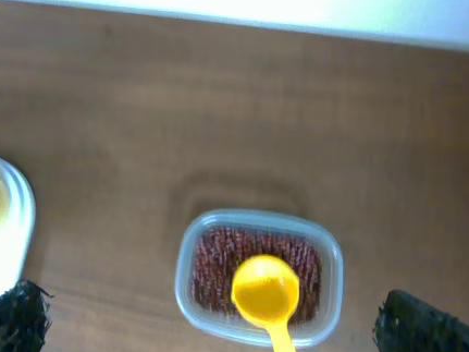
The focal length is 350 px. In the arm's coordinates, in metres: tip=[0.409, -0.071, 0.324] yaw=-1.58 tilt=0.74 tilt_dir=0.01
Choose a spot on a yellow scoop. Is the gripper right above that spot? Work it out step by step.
Yellow scoop: pixel (266, 279)
Going straight down, the gripper lands at: (222, 293)
Gap right in the image: about 0.043 m
Gap up in the image: about 0.013 m
Image right, in the arm's axes = (cos(yaw), sin(yaw)) = (cos(-1.58), sin(-1.58)) = (-0.009, -1.000)
Image up, in the arm's axes = (-sin(yaw), cos(yaw)) = (1.000, -0.009)
Move = gap right * image right + gap up * image up = 0.043 * (-0.009, -1.000) + 0.013 * (1.000, -0.009) = (0.013, -0.043) m
Goal = tip + move = (0.409, -0.071) + (0.013, -0.043) = (0.422, -0.114) m
Distance to move = sqrt(0.013^2 + (-0.043)^2) = 0.045 m
Lined up (within 0.02 m)? 0.045 >= 0.02, so no
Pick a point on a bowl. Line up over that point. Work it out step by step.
Bowl: pixel (230, 327)
Going straight down, the gripper lands at: (222, 293)
Gap right in the image: about 0.006 m
Gap up in the image: about -0.031 m
Image right, in the arm's axes = (cos(yaw), sin(yaw)) = (cos(-1.58), sin(-1.58)) = (-0.009, -1.000)
Image up, in the arm's axes = (-sin(yaw), cos(yaw)) = (1.000, -0.009)
Move = gap right * image right + gap up * image up = 0.006 * (-0.009, -1.000) + (-0.031) * (1.000, -0.009) = (-0.031, -0.006) m
Goal = tip + move = (0.409, -0.071) + (-0.031, -0.006) = (0.378, -0.077) m
Distance to move = sqrt((-0.031)^2 + (-0.006)^2) = 0.032 m
Lined up before moving (within 0.02 m)? 0.032 >= 0.02, so no
